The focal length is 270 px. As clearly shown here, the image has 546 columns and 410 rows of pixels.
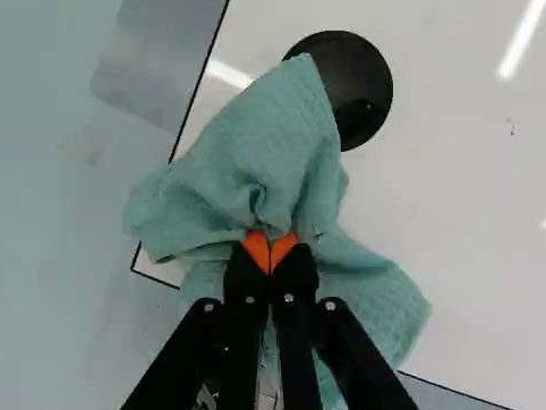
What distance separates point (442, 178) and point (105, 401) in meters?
1.435

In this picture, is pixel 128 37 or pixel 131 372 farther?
pixel 131 372

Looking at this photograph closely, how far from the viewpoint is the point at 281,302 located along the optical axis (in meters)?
0.129

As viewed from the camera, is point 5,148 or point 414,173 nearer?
point 414,173

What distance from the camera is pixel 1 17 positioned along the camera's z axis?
0.881 meters

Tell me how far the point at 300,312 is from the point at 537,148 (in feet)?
0.761

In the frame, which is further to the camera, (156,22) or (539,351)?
(156,22)

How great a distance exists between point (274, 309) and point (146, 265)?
13.5 cm

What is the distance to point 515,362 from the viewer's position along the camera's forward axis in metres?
0.240

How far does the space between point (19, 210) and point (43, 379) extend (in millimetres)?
685

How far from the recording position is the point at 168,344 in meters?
0.110

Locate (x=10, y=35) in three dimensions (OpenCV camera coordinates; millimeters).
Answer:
(-940, -606, 891)

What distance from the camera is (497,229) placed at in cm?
22.1

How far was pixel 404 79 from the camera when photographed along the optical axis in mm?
202

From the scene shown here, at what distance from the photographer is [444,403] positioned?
112.7 centimetres

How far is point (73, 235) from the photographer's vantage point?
996 millimetres

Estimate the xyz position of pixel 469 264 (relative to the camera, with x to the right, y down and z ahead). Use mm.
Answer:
(159, 48, 226)
